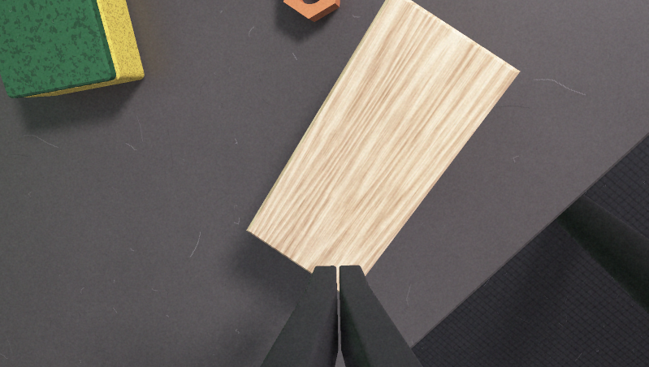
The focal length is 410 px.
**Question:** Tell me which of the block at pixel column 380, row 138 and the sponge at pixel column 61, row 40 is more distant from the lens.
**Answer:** the sponge

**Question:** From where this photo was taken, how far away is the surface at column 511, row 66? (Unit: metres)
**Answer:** 0.148 m

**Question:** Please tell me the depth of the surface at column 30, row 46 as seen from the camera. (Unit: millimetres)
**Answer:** 216 mm

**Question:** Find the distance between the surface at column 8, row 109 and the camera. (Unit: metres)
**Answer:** 0.265 m

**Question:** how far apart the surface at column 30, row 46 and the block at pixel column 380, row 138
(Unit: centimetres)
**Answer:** 19.1 cm

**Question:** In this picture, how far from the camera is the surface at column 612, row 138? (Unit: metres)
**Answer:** 0.202 m

